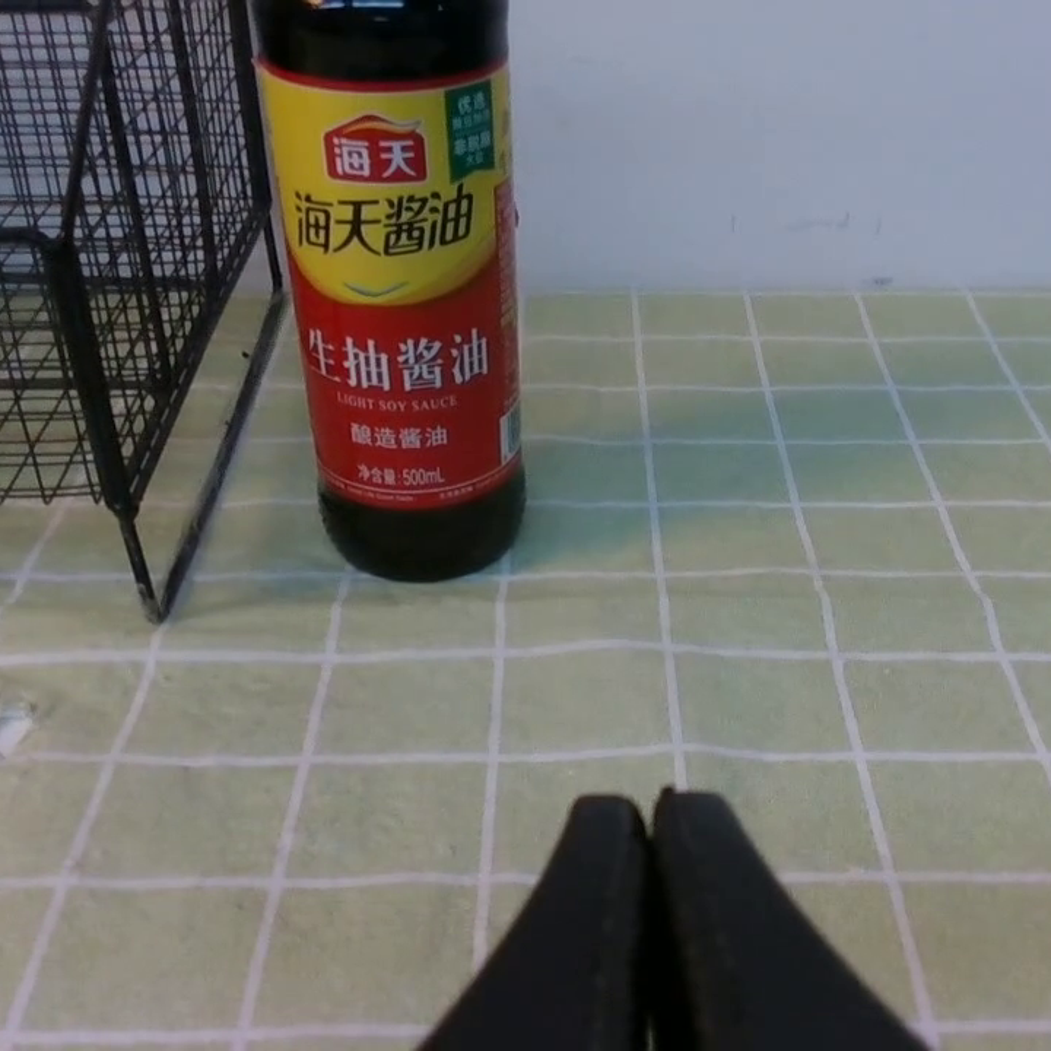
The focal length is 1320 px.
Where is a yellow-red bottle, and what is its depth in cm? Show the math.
Location: (405, 291)
Opposite edges: (294, 293), (514, 284)
Size in the image = √((514 − 294)² + (293 − 284)²) = 220 px
Real size ≈ 5.7 cm
Depth = focal length × real size / size in the image = 1320 × 5.7 / 220 = 34.2 cm
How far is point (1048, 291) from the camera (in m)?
0.582
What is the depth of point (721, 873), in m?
0.097
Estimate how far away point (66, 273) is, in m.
0.315
